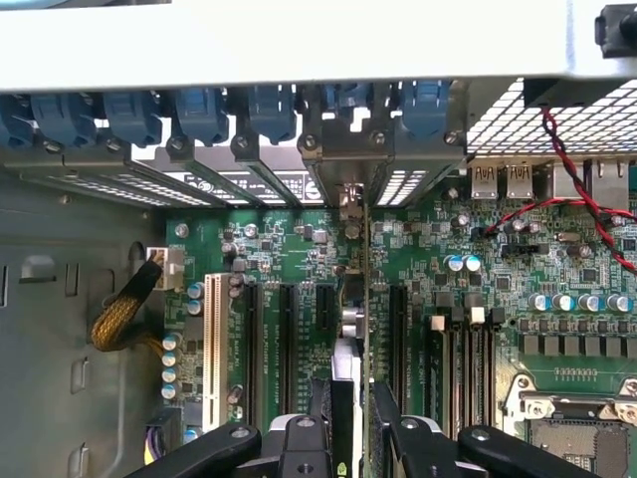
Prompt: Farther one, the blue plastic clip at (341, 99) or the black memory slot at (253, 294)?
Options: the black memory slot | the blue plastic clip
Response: the black memory slot

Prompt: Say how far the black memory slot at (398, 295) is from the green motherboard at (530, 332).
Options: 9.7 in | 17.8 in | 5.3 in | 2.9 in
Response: 2.9 in

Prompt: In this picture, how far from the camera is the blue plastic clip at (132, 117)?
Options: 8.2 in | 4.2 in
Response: 4.2 in

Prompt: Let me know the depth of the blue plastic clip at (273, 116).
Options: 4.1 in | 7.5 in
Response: 4.1 in

